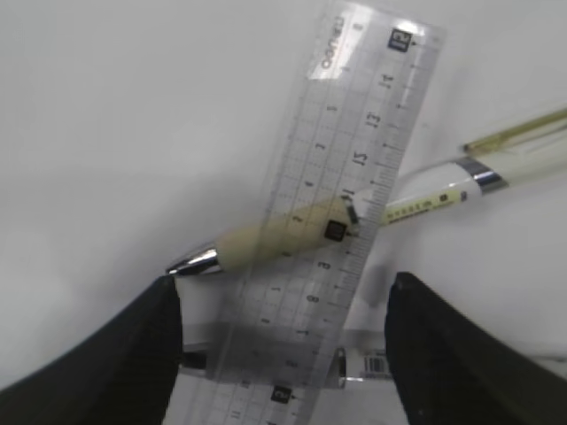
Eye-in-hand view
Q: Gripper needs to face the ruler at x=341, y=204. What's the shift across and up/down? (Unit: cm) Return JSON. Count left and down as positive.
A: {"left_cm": -1.6, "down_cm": -2.5}
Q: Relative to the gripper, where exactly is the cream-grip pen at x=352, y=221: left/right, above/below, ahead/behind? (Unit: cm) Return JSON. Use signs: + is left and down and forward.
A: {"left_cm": -1.9, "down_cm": -2.0, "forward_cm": 0.0}
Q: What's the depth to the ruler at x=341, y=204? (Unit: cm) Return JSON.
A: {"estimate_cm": 11.3}
